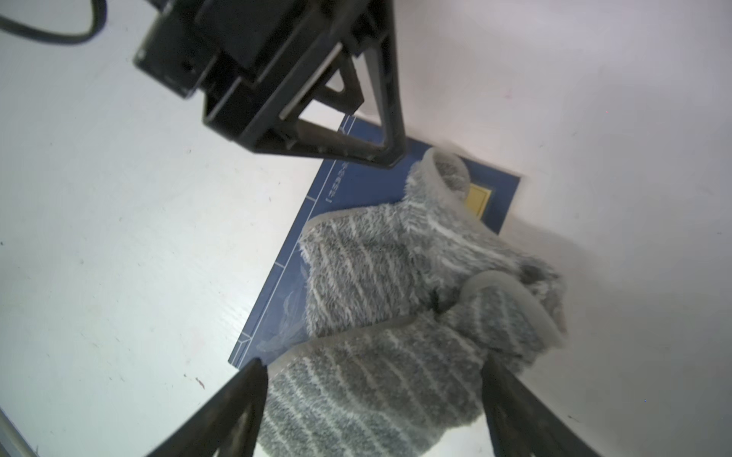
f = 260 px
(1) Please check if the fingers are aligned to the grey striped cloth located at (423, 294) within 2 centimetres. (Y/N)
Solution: N.
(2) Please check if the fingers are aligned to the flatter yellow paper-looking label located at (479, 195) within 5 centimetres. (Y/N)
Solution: N.
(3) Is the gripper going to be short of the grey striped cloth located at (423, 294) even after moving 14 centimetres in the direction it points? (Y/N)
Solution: N.
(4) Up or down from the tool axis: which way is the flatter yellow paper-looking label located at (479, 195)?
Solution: up
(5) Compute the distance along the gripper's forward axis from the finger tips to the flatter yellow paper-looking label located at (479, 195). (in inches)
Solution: 4.2
